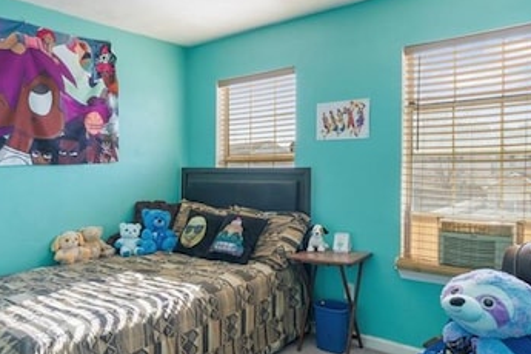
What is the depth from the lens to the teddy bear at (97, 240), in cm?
355.5
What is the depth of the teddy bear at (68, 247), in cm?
336.5
